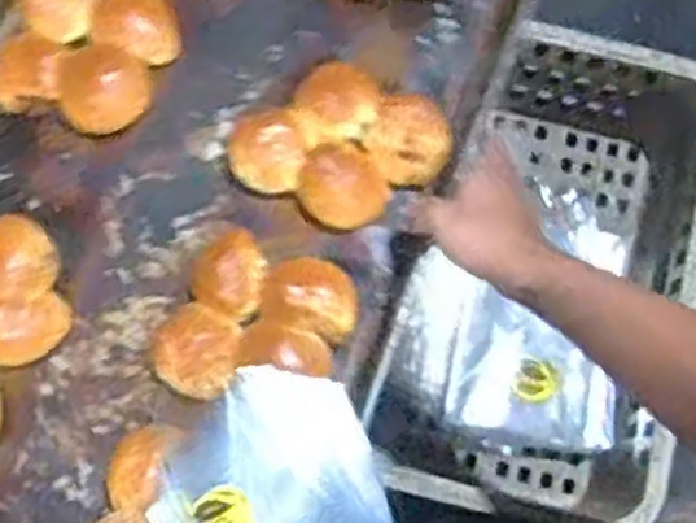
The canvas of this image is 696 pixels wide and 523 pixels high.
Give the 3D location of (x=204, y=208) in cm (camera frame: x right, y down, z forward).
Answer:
(-10.5, -3.8, 69.5)

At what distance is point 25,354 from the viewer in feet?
2.136

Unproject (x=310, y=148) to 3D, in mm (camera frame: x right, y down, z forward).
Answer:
(-27, -79, 677)

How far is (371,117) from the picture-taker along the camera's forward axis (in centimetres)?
67.5

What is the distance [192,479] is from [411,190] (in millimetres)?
267

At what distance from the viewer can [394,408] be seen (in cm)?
90.7

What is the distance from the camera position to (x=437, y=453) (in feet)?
2.956

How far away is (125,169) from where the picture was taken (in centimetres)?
69.8

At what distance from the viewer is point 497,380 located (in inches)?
34.98

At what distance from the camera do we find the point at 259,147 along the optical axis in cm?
66.0

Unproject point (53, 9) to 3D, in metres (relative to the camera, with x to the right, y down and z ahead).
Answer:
(-0.222, -0.189, 0.722)

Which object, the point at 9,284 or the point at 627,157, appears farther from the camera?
the point at 627,157

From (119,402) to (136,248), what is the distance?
11.1 centimetres

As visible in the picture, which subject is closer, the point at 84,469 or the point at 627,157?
the point at 84,469

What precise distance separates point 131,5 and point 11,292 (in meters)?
0.222

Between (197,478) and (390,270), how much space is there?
0.217 metres

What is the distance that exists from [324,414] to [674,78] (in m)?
0.492

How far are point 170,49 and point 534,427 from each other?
46.6 centimetres

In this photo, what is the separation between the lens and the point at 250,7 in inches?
28.79

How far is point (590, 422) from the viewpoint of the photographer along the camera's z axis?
2.865 ft
